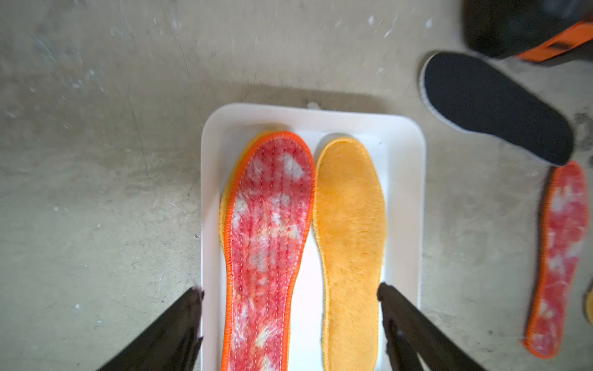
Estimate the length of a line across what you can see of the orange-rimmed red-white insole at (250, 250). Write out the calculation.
True size ≈ 6.5 cm
Edges: (223, 247), (302, 257)
Size in the image = √((302 - 223)² + (257 - 247)²) = 80 px
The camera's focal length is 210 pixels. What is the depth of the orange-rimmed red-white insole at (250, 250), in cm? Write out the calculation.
Distance from the camera = focal length × true size / size in the image = 210 × 6.5 / 80 = 17.1 cm
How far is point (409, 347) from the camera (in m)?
0.081
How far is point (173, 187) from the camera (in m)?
0.182
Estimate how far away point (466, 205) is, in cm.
24.7
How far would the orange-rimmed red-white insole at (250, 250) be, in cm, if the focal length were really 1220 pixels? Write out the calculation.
Distance from the camera = focal length × true size / size in the image = 1220 × 6.5 / 80 = 99.1 cm
